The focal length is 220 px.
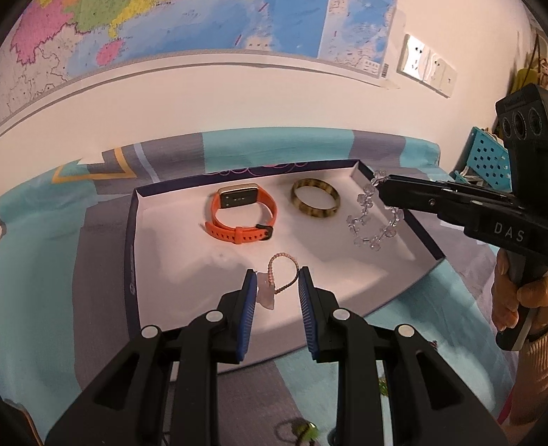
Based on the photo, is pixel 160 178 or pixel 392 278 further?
pixel 160 178

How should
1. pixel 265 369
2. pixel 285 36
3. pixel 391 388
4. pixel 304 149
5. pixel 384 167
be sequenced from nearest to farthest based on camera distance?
1. pixel 391 388
2. pixel 265 369
3. pixel 285 36
4. pixel 304 149
5. pixel 384 167

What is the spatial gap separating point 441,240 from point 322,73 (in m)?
0.301

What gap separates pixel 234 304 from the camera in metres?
0.090

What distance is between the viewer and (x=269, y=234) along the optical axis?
0.668ft

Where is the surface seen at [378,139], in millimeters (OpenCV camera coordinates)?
(205, -164, 370)

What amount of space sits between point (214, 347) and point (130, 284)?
10.8cm

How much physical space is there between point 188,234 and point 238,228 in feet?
0.174

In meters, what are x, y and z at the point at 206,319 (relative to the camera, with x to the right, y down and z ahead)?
(-0.026, 0.038, 0.076)

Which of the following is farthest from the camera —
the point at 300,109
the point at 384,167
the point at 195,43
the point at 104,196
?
the point at 384,167

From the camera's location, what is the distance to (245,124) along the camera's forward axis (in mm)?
282

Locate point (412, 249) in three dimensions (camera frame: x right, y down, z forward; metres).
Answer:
(0.169, 0.033, 0.225)

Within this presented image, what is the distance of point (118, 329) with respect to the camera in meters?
0.125

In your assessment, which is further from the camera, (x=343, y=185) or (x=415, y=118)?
(x=415, y=118)

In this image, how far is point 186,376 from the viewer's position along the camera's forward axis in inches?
1.90

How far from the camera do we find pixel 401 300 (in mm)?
179

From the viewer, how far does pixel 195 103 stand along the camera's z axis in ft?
0.767

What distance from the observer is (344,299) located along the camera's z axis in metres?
0.176

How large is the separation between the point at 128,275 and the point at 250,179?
0.165m

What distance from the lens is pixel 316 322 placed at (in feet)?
0.251

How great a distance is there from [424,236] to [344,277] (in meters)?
0.117

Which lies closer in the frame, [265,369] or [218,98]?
[265,369]

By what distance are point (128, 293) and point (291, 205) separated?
188 mm
